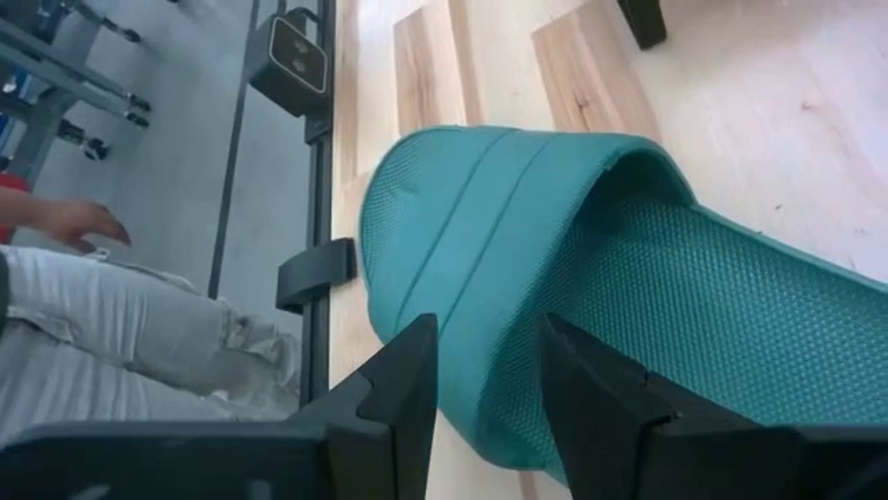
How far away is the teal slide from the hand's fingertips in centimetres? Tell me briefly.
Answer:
Around 3.1 centimeters, I'd say.
